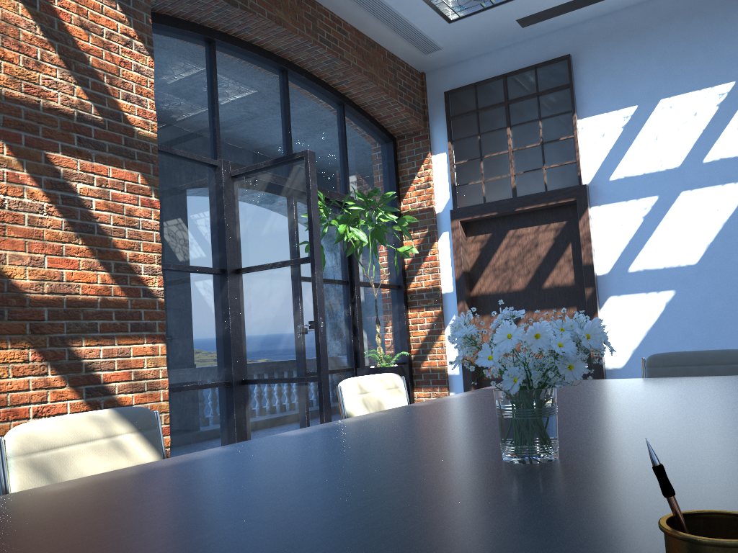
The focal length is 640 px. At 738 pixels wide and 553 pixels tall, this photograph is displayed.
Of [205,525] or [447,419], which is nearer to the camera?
[205,525]

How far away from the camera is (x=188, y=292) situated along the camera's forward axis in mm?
4503

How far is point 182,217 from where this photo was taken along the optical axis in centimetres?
452

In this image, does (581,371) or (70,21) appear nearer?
(581,371)

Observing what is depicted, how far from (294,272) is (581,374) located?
3517mm

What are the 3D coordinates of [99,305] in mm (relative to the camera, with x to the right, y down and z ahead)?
(-1422, 20, 3373)

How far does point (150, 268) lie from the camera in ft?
12.0

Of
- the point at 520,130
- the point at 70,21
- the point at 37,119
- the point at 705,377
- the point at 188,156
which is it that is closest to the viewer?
the point at 705,377

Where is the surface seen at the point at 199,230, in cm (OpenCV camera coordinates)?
(-123, -52, 465)

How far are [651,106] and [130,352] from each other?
16.0 ft

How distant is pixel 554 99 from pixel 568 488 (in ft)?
19.1

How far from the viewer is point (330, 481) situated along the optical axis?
3.79 ft

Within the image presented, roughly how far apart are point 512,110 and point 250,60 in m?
2.65

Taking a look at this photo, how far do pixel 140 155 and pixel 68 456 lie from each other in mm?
2471

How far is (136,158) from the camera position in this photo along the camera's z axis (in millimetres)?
3659

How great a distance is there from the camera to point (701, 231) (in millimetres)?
5475

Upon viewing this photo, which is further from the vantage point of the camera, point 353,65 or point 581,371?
point 353,65

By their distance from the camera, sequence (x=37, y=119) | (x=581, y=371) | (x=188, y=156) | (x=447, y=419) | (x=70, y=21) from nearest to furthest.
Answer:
1. (x=581, y=371)
2. (x=447, y=419)
3. (x=37, y=119)
4. (x=70, y=21)
5. (x=188, y=156)

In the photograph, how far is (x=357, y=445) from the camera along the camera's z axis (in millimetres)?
1569

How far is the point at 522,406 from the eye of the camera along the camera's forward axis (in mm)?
1198

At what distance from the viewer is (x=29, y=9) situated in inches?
126

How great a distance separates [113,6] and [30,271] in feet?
5.38

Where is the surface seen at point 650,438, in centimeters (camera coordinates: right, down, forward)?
(61, 30, 138)
